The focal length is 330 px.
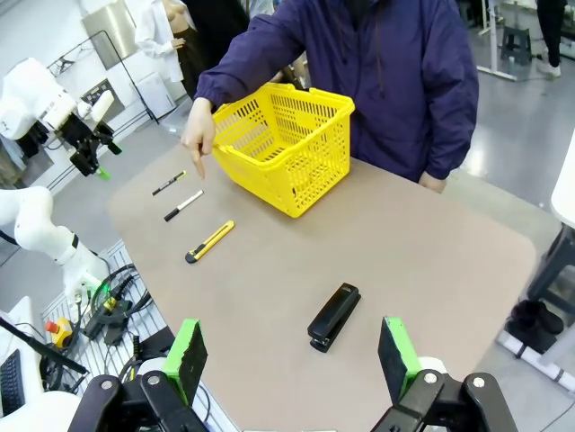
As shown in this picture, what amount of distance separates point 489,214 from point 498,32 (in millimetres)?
3044

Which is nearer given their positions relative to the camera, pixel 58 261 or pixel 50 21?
pixel 58 261

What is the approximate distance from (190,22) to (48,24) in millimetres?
2449

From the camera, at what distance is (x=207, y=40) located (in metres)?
2.227

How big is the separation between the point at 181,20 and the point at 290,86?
1.790 meters

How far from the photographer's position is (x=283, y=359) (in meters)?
0.519

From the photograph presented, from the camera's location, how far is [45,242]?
775mm

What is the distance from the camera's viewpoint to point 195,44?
2.071m

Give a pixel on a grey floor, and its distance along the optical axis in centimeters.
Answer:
(517, 108), 213.5 centimeters

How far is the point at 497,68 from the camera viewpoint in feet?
8.413

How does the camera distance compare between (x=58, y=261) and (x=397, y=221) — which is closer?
(x=397, y=221)

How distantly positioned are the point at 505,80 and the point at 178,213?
3.173 metres

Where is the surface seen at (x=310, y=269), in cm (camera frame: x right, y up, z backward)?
(4.4, -8.8, -62.8)

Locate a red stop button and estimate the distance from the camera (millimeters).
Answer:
(56, 329), 812 millimeters

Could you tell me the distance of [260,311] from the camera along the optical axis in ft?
1.957

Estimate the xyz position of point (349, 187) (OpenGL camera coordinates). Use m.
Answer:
(0.142, 0.084, -0.744)

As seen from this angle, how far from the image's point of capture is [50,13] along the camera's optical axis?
256.3 cm

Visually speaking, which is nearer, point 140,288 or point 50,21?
point 140,288

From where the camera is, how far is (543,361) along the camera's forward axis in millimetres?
951
